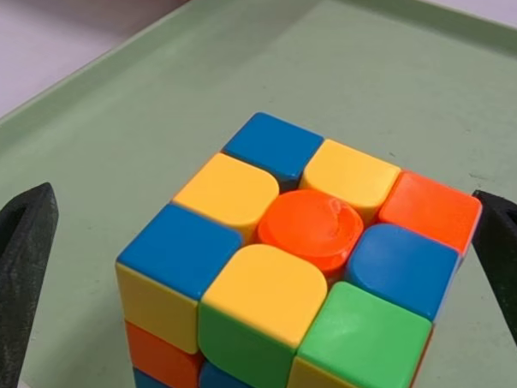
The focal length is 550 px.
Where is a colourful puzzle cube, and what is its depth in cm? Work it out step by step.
Pixel: (287, 271)
Edges: (147, 225), (420, 361)
Apparent size = √((420 - 147)² + (361 - 225)²) = 305 px
Real size ≈ 4.7 cm
Distance = focal length · real size / apparent size = 550 · 4.7 / 305 = 8.5 cm
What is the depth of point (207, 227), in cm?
9.2
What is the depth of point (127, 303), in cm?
9.5
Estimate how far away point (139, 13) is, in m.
0.259
